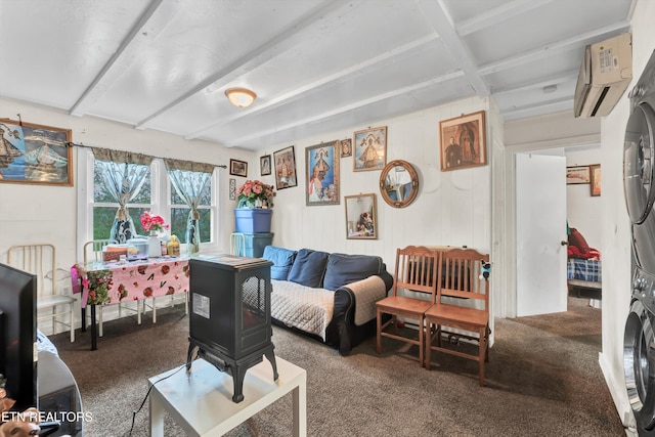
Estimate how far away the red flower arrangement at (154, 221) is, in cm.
337.3
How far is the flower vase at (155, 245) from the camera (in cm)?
332.8
